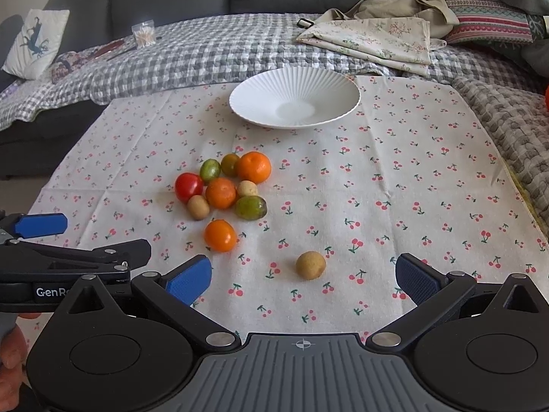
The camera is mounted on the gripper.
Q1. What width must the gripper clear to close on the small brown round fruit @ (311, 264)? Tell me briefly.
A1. 2.8 cm or so.

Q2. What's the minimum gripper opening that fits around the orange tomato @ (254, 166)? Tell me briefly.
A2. Maybe 4.3 cm.

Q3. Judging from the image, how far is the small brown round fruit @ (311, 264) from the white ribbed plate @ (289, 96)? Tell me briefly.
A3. Best guess: 33.7 cm.

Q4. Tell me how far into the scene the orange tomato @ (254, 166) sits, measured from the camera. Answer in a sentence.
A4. The orange tomato @ (254, 166) sits about 33.6 cm away.

